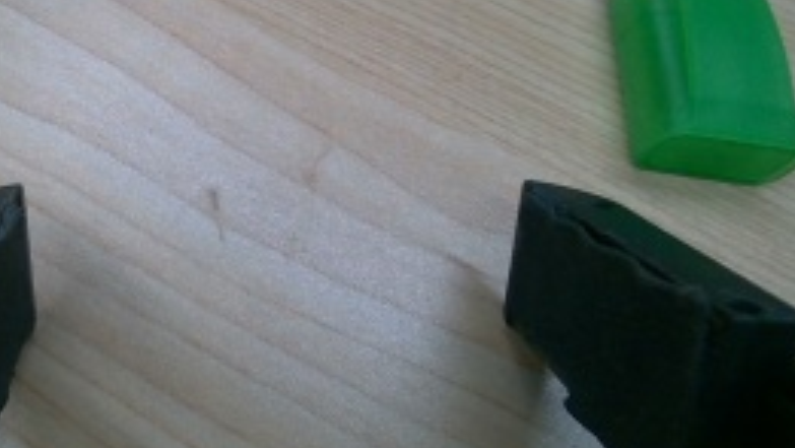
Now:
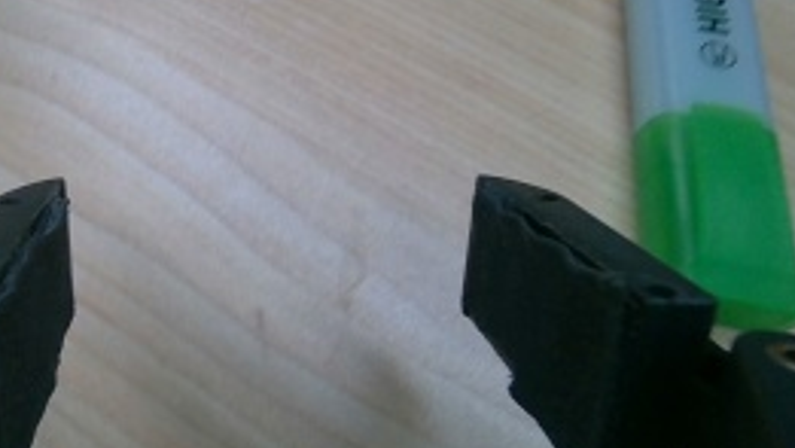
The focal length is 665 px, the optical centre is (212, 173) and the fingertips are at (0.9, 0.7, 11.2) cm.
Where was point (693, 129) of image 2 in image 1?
out of view
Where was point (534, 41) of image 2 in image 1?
out of view
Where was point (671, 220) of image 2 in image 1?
[657, 67]
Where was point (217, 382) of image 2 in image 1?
[168, 267]
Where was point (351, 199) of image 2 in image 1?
[311, 74]
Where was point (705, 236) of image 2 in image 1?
[695, 79]
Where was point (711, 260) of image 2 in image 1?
[704, 100]
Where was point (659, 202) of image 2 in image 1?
[643, 51]
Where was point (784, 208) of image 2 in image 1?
[778, 48]
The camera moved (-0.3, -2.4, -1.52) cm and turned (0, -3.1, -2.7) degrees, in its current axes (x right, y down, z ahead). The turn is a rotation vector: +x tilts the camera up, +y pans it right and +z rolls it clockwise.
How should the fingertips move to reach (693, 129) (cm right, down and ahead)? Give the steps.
Match in image 1: out of view, so can't triangulate
Depth by eye ≈ 13.3 cm
Right of the camera = (x - centre x) * depth / focal length = (693 - 212) * 13.3 / 665 = 9.6 cm
Down from the camera = (y - centre y) * depth / focal length = (129 - 173) * 13.3 / 665 = -0.9 cm
From the fingertips = (right, down, depth) - fingertips = (9.6, -0.9, 13.3) - (0.9, 0.7, 11.2) = (8.7, -1.6, 2.1) cm
Between the fingers? no
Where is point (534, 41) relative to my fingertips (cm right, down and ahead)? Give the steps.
Match in image 1: out of view, so can't triangulate
Depth by eye ≈ 16.3 cm
Right of the camera = (x - centre x) * depth / focal length = (534 - 212) * 16.3 / 665 = 7.9 cm
Down from the camera = (y - centre y) * depth / focal length = (41 - 173) * 16.3 / 665 = -3.2 cm
From the fingertips = (right, down, depth) - fingertips = (7.9, -3.2, 16.3) - (0.9, 0.7, 11.2) = (7.0, -3.9, 5.1) cm
Between the fingers? no
